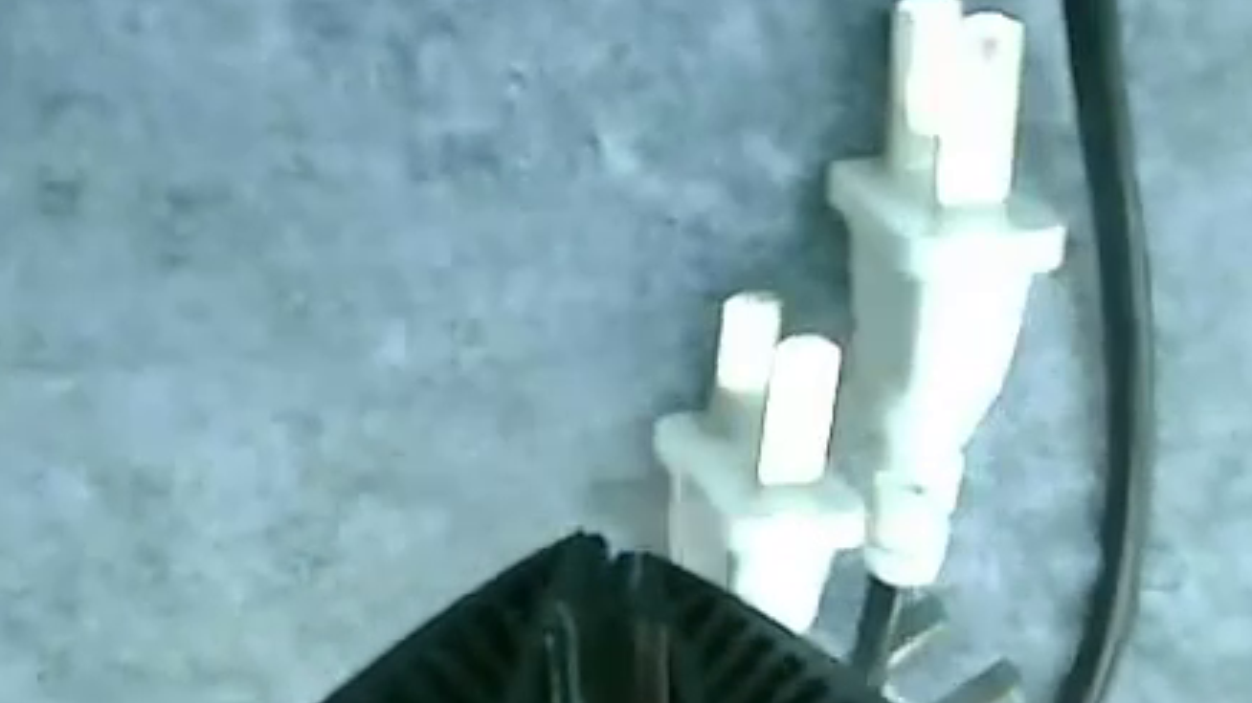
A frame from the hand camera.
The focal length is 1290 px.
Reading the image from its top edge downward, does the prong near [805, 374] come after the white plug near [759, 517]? No
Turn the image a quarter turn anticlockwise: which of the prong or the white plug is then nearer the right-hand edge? The white plug
